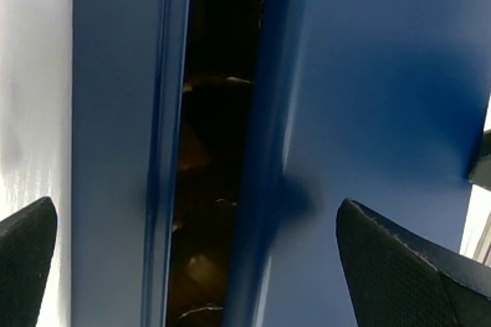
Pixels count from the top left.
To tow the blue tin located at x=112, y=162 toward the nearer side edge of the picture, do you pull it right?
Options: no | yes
no
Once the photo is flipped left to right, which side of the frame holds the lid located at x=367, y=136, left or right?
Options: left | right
left
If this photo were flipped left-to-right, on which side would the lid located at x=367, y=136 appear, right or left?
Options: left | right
left
